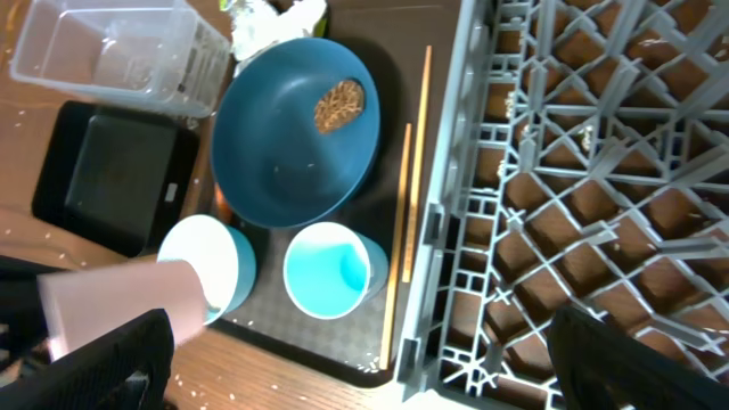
Sideways, where's the light-blue cup near <335, 261> compared to the fingertips? (in inches)
Answer:
Around 1.0 in to the left.
Forward distance along the tool axis, fingertips to the light-blue cup near <335, 261>? (in inches)
Answer:
About 8.9 in along the axis.
